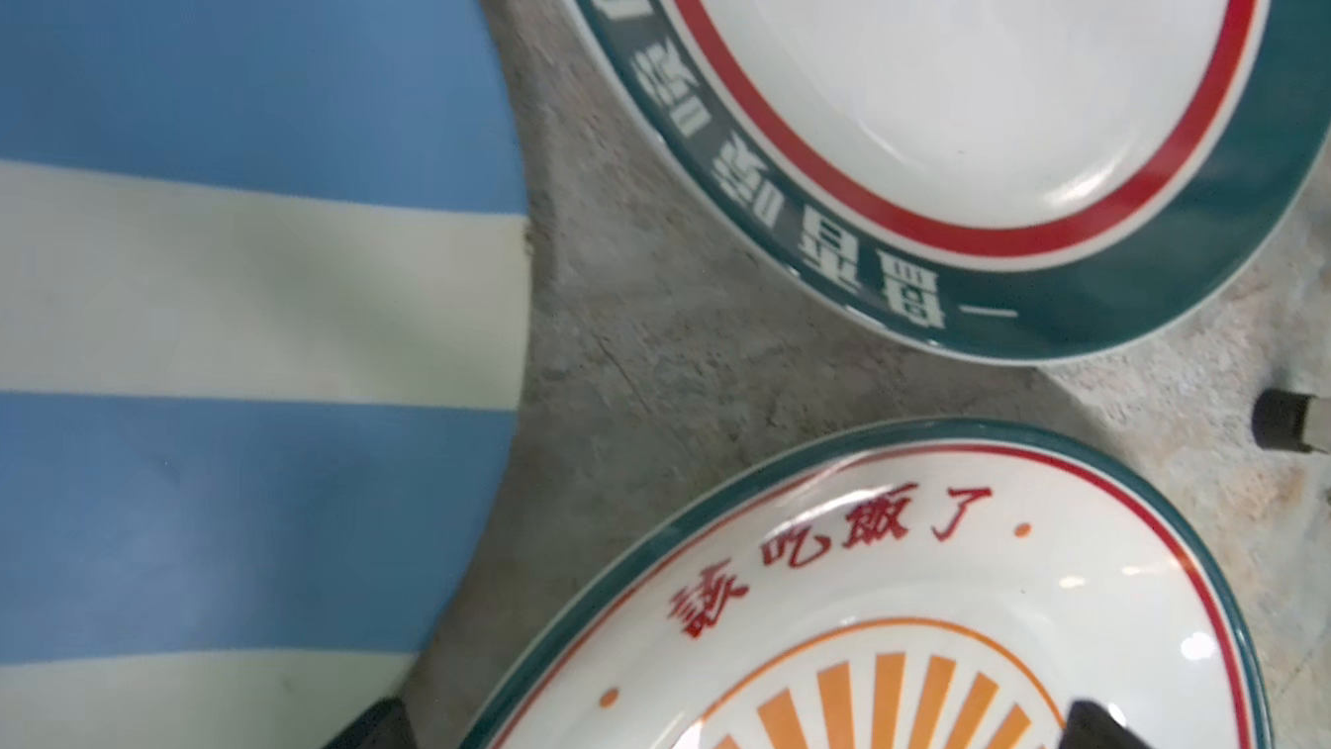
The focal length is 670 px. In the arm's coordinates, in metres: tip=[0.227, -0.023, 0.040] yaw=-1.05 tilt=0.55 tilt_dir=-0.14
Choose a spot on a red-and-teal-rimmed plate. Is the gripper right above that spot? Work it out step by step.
Red-and-teal-rimmed plate: at (766, 738)
Spot straight below the gripper: (682, 650)
Offset right in the image: about 0.018 m
Offset up in the image: about -0.021 m
Image right, in the arm's axes = (cos(yaw), sin(yaw)) = (cos(-1.05), sin(-1.05)) = (0.498, -0.867)
Image up, in the arm's axes = (-sin(yaw), cos(yaw)) = (0.867, 0.498)
Move = offset right * image right + offset up * image up = 0.018 * (0.498, -0.867) + (-0.021) * (0.867, 0.498) = (-0.009, -0.026) m
Target = tip + move = (0.227, -0.023) + (-0.009, -0.026) = (0.218, -0.049) m
Length of the move = sqrt((-0.009)^2 + (-0.026)^2) = 0.028 m
Lined up (within 0.02 m)? 0.028 >= 0.02, so no
